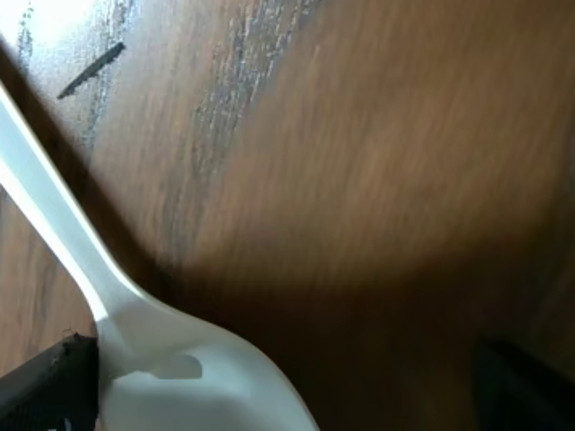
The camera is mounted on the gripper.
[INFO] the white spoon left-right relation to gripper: Left
